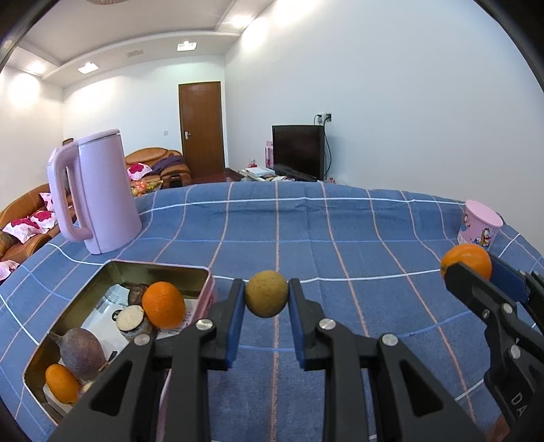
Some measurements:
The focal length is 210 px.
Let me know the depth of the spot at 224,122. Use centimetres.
About 384 centimetres from the camera.
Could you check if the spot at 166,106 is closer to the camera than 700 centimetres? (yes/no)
Yes.
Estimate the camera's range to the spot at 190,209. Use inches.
It's 15 inches away.
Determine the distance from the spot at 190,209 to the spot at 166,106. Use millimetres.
Roughly 4055 millimetres.
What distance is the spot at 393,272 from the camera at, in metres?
About 0.24 metres from the camera.
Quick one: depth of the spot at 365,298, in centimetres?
21 centimetres, roughly.
